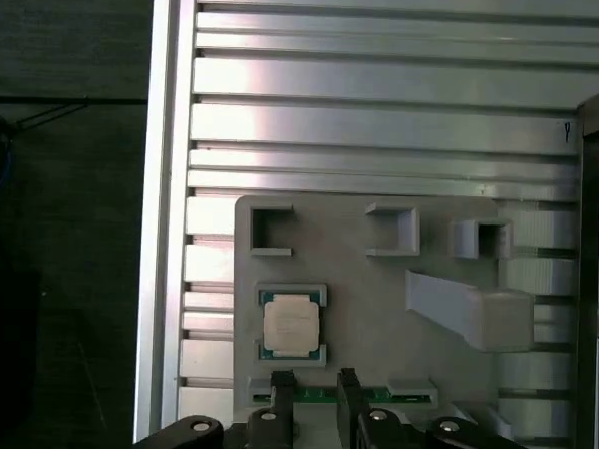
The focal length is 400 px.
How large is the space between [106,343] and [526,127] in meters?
1.190

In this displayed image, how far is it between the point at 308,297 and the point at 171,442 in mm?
220

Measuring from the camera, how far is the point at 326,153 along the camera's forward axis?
1.113 feet

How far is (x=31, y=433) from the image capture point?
1.140m

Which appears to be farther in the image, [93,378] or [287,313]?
[93,378]

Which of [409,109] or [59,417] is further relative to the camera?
[59,417]

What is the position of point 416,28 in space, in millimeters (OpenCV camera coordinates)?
(101, -168, 345)

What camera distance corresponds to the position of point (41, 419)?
1.140 metres

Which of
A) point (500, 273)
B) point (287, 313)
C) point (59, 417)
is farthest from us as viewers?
point (59, 417)

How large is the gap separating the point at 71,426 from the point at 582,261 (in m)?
1.348

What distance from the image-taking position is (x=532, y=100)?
343mm

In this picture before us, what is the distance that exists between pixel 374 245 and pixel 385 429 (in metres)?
0.233

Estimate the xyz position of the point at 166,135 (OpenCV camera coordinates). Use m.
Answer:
(-0.114, -0.076, 0.338)

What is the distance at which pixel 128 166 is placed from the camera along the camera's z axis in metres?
1.178

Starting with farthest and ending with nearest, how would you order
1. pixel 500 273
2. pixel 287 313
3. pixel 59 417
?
pixel 59 417 > pixel 500 273 > pixel 287 313

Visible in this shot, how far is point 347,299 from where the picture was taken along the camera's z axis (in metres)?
0.326

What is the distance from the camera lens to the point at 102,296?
1.155 metres

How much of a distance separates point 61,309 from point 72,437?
1.257 feet

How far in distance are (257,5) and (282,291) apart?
245mm

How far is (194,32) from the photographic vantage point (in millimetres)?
342

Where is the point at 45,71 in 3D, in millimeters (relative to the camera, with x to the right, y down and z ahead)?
(-781, -471, 1205)

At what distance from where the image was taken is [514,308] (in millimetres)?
189

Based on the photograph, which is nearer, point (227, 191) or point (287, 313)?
point (287, 313)
